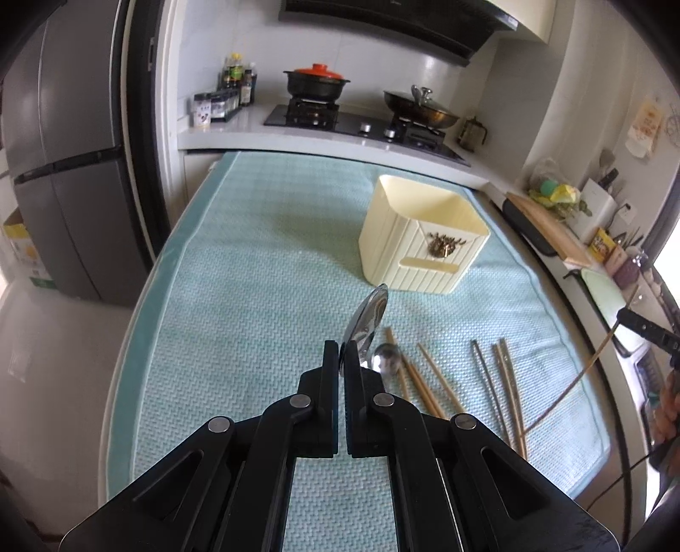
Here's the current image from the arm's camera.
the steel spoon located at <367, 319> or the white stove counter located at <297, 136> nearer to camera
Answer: steel spoon
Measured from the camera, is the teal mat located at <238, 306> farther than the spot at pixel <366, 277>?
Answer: No.
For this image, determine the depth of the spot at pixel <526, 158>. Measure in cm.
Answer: 79.6
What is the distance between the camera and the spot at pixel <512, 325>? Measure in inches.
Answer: 15.5
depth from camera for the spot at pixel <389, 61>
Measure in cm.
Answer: 90.0
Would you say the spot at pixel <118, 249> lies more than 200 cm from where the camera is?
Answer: No.
